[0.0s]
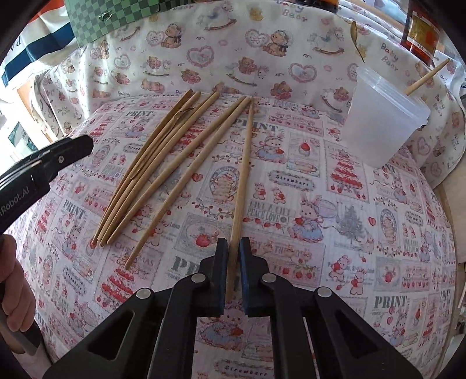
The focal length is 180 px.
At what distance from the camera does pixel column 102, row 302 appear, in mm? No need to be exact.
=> 103 millimetres
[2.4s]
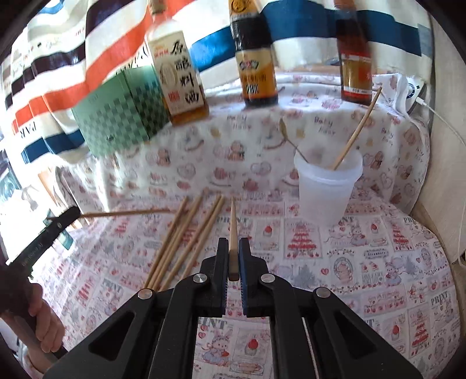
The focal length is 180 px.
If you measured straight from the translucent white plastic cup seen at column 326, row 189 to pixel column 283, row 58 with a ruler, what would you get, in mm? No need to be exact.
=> 191 millimetres
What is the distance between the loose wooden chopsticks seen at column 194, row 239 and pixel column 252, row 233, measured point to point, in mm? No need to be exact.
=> 91 millimetres
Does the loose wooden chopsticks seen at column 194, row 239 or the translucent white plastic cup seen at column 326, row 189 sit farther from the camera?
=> the loose wooden chopsticks
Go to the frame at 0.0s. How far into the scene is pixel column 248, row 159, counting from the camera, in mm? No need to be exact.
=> 169 millimetres
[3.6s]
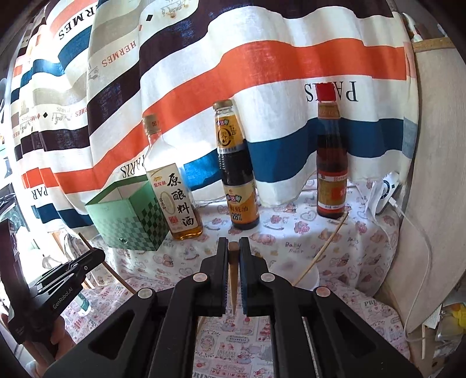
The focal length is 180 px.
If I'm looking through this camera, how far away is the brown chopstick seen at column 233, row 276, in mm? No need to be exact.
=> 116 millimetres
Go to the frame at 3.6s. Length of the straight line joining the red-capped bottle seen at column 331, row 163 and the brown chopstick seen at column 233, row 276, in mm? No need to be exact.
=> 264 millimetres
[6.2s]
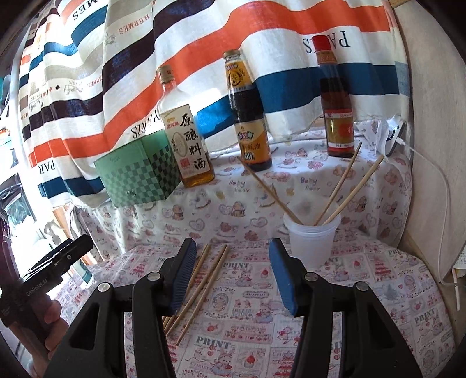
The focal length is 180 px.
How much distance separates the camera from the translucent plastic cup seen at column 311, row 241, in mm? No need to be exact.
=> 247 millimetres
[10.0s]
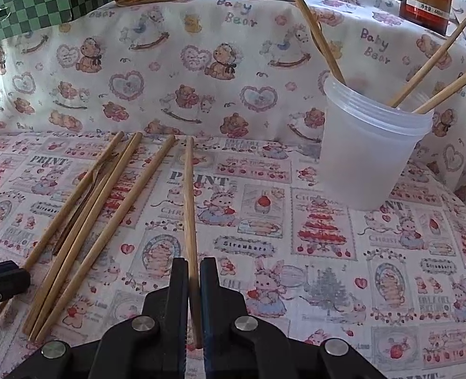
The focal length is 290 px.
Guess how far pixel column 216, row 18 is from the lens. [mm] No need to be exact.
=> 224 millimetres
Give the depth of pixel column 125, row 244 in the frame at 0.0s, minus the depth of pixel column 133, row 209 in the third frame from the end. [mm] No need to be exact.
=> -162 millimetres
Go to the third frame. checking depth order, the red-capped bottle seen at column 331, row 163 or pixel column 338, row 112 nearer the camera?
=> pixel column 338, row 112
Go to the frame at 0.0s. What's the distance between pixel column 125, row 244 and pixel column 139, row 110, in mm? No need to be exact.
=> 204 millimetres
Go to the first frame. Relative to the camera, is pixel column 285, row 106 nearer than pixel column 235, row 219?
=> nope
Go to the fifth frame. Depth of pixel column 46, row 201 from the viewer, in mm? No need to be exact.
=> 231 millimetres
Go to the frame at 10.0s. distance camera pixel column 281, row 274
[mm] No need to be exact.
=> 196 millimetres
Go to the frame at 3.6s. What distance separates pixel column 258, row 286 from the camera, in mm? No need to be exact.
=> 75 millimetres
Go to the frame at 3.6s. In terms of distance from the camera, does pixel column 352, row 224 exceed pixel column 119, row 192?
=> nope
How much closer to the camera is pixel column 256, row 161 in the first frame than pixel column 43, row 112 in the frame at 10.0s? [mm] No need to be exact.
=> 128 millimetres
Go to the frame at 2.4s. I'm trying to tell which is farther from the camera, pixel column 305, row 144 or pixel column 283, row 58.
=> pixel column 305, row 144
